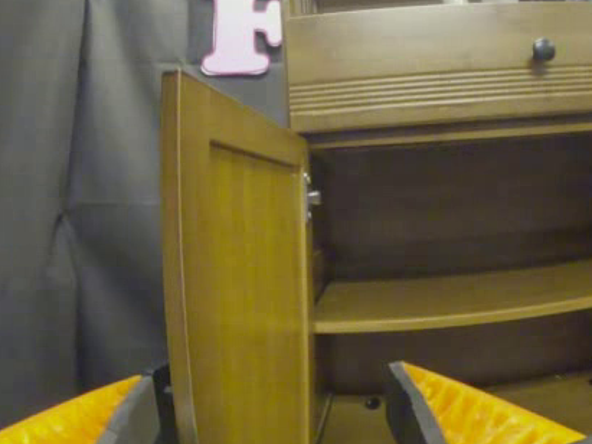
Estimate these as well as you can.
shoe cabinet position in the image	(497, 97)
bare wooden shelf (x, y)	(497, 291)
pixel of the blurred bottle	Not in this picture
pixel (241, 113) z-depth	31.4 centimetres
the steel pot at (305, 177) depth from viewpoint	Not found
